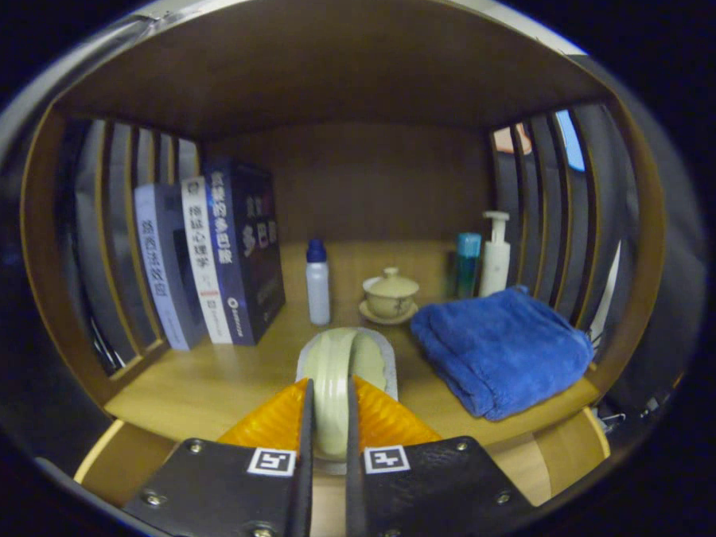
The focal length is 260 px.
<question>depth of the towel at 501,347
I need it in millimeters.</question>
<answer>roughly 207 millimeters</answer>
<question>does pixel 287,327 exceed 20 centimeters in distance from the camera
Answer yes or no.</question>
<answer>yes</answer>
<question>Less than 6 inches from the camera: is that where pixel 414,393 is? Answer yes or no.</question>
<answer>no</answer>
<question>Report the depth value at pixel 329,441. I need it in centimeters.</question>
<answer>roughly 10.2 centimeters</answer>
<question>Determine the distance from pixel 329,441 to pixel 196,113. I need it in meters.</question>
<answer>roughly 0.428 meters</answer>
